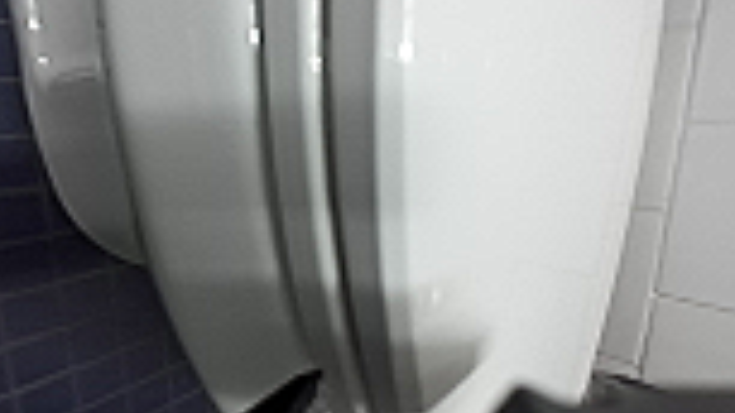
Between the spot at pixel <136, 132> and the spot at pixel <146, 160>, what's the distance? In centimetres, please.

0.9

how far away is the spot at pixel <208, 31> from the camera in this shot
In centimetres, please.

11.1

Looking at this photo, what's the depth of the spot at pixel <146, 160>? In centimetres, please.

13.2

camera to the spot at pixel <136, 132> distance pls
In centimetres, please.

13.0

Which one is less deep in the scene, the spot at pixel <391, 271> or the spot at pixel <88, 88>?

spot at pixel <391, 271>

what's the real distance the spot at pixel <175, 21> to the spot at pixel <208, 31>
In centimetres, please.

1.1

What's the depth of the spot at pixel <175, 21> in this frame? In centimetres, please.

11.4

